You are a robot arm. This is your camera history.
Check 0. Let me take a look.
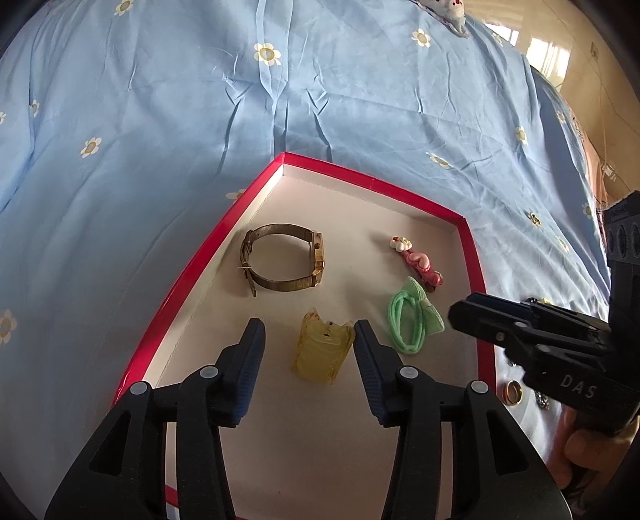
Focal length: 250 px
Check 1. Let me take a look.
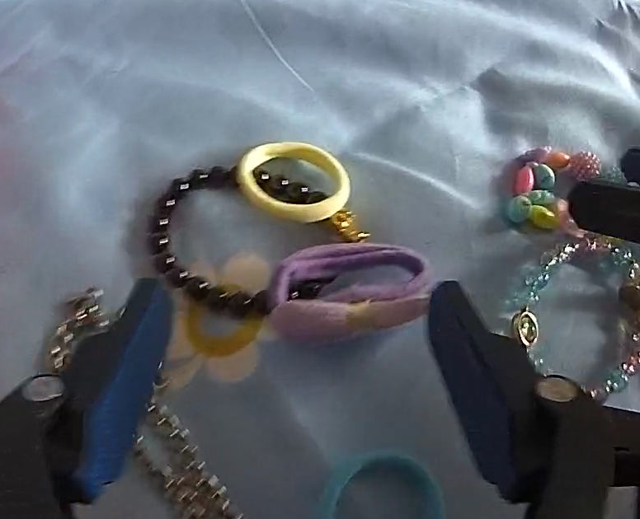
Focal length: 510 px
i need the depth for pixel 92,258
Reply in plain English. Close to 16.5 centimetres.
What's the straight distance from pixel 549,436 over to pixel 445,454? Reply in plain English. approx 7.1 centimetres
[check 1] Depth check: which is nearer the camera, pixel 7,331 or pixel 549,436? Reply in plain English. I'd say pixel 549,436.
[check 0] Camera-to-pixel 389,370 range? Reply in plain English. Roughly 7.9 centimetres from the viewpoint.
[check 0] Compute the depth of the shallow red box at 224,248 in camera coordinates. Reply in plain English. 16.8 centimetres or so.
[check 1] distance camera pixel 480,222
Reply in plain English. Its depth is about 17.7 centimetres.
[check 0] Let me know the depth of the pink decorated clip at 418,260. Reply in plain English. Maybe 19.4 centimetres.
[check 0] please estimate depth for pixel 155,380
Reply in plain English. 10.9 centimetres, roughly.
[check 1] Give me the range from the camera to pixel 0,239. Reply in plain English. I'd say 16.3 centimetres.
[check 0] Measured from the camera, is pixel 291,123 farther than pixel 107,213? Yes.
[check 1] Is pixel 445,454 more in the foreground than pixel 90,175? Yes.
